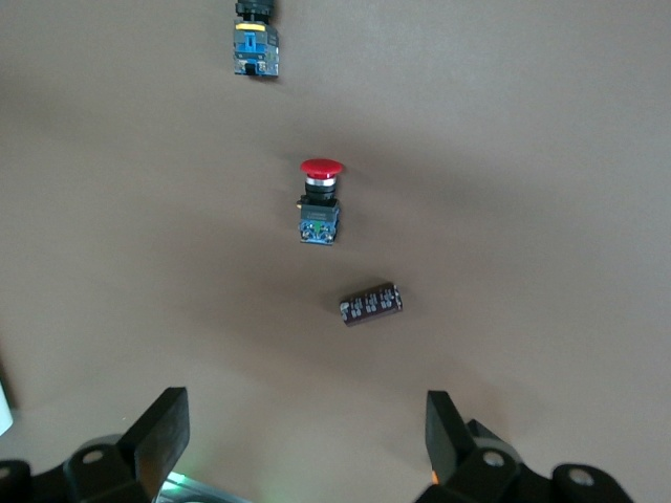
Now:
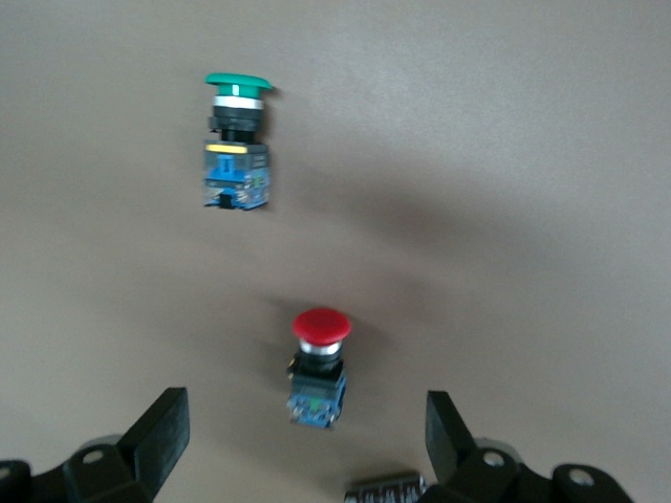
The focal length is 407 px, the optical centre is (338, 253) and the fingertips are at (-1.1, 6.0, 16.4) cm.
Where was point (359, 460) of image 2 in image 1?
[350, 277]
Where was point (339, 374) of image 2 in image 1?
[334, 204]
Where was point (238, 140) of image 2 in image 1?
[258, 21]
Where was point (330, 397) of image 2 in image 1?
[329, 220]
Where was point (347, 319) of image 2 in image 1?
[341, 164]
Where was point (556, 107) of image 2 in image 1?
out of view
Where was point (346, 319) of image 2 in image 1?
[340, 164]
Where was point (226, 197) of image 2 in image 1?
[251, 66]
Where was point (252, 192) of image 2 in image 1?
[268, 63]
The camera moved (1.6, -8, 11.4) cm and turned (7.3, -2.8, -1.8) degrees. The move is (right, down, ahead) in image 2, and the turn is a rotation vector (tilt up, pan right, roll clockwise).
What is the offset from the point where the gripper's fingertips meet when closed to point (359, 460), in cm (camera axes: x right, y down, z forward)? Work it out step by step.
Match in image 1: (350, 277)
Lens distortion: small
Without the rotation = (350, 277) rotated by (-7.3, 2.8, 1.8) degrees = (369, 331)
Disparity in y = 331 - 460 = -129 px
Pixels from centre = 331 - 253 = 78 px
Depth = (focal length * move down - pixels from centre * move ahead) / disparity = (407 * (-8) - 78 * 11.4) / (-129) = (-3256 - 889.2) / (-129) = -4145.2 / (-129) = 32.1 cm
Right of the camera ≈ 1.7 cm
Down from the camera ≈ 16.5 cm
Offset = (right, down, depth) - fingertips = (1.7, 16.5, 32.1) - (-1.1, 6.0, 16.4) = (2.8, 10.5, 15.7) cm
Between the fingers? no
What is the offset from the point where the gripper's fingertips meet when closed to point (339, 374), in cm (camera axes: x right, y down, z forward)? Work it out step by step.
Match in image 1: (334, 204)
Lens distortion: small
Without the rotation = (334, 204) rotated by (-7.3, 2.8, 1.8) degrees = (355, 256)
Disparity in y = 256 - 374 = -118 px
Pixels from centre = 256 - 253 = 3 px
Depth = (focal length * move down - pixels from centre * move ahead) / disparity = (407 * (-8) - 3 * 11.4) / (-118) = (-3256 - 34.2) / (-118) = -3290.2 / (-118) = 27.9 cm
Right of the camera = (x - centre x) * depth / focal length = (339 - 338) * 27.9 / 407 = 0.1 cm
Down from the camera = (y - centre y) * depth / focal length = (374 - 253) * 27.9 / 407 = 8.3 cm
Offset = (right, down, depth) - fingertips = (0.1, 8.3, 27.9) - (-1.1, 6.0, 16.4) = (1.2, 2.3, 11.5) cm
Between the fingers? no
